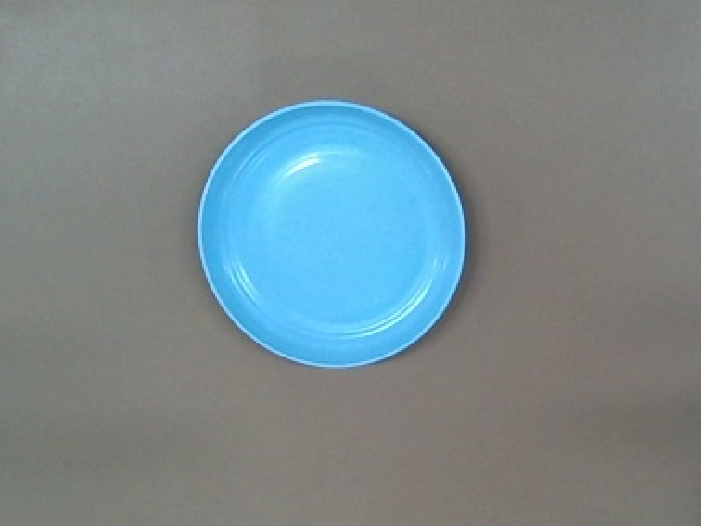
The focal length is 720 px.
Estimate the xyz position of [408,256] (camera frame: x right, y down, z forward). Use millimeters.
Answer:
(46, -4, 555)

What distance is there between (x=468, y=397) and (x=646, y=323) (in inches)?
6.12

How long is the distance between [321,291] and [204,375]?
12.4 cm

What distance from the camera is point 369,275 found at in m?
0.562

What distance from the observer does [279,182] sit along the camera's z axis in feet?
1.833

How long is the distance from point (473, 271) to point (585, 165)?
11.7 centimetres

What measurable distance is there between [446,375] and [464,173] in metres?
0.162

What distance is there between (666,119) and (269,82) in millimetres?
297

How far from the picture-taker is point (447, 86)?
54.0cm

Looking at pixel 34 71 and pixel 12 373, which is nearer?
pixel 34 71

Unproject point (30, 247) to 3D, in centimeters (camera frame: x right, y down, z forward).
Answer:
(-25.0, -1.1, 60.0)

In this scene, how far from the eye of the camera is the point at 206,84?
1.843ft

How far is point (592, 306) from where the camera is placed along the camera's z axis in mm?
552

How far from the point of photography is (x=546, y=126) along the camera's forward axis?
1.756 feet

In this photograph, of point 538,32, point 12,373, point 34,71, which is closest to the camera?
point 538,32

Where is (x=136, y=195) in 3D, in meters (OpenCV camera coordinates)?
(-0.163, -0.051, 0.583)

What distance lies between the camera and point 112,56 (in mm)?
567

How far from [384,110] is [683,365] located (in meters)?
0.312

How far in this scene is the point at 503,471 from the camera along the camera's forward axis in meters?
0.583

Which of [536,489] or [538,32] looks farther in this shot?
[536,489]

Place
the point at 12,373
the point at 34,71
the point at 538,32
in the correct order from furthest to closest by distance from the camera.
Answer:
the point at 12,373
the point at 34,71
the point at 538,32

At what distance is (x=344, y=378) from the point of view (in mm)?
587

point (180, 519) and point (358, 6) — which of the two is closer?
point (358, 6)
